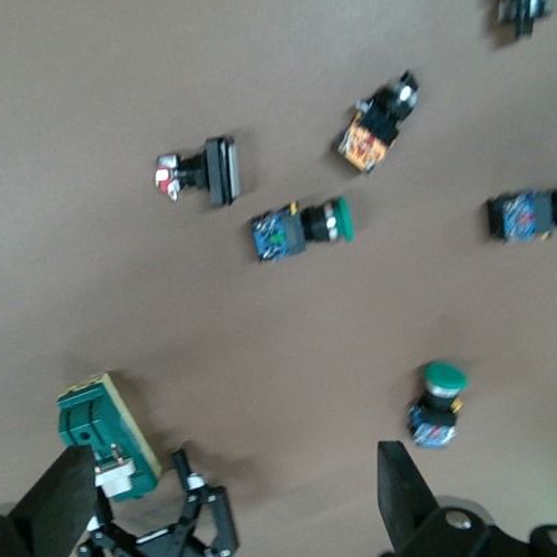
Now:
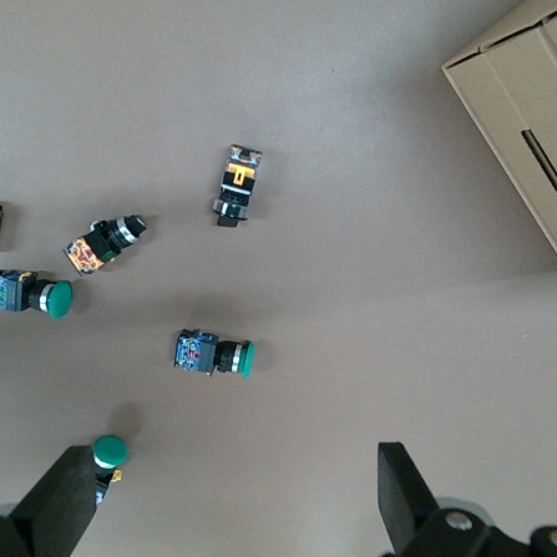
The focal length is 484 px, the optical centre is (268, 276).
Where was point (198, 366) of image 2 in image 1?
[534, 231]
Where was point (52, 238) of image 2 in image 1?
[302, 152]
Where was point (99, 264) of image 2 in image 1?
[383, 152]
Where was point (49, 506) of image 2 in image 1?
on the gripper
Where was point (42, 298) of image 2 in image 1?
[330, 222]
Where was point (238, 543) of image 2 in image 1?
out of view
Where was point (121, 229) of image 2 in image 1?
[402, 94]
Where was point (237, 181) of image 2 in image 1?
out of view
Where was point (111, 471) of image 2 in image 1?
[453, 400]
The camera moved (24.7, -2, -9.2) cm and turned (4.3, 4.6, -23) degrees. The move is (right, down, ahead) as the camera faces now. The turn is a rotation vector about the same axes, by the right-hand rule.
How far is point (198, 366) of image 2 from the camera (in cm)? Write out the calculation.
Same point in image 1: (534, 231)
Lens distortion: small
Without the rotation = (534, 231) rotated by (-4.3, -4.6, 23) degrees = (477, 364)
Disparity in x = 477 - 198 = 279 px
Pixels from centre = 477 - 268 = 209 px
Depth = (focal length * move right - pixels from centre * move ahead) / disparity = (484 * 24.7 - 209 * (-9.2)) / 279 = (11954.8 - (-1922.8)) / 279 = 13877.6 / 279 = 49.7 cm
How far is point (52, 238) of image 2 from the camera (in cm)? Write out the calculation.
Same point in image 1: (302, 152)
Lens distortion: small
Without the rotation = (302, 152) rotated by (-4.3, -4.6, 23) degrees = (302, 205)
Disparity in x = 302 - 52 = 250 px
Pixels from centre = 302 - 268 = 34 px
Depth = (focal length * move right - pixels from centre * move ahead) / disparity = (484 * 24.7 - 34 * (-9.2)) / 250 = (11954.8 - (-312.8)) / 250 = 12267.6 / 250 = 49.1 cm
